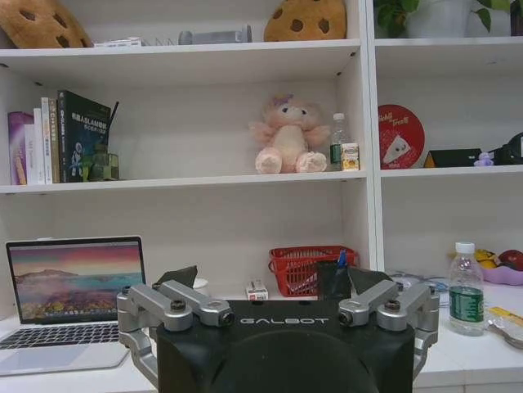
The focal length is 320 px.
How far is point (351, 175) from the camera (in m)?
0.838
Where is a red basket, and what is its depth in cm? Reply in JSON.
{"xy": [292, 265], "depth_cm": 89.2}
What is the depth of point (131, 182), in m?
0.823
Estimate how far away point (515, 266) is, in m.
0.969
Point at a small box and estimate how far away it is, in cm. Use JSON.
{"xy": [255, 290], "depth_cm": 92.0}
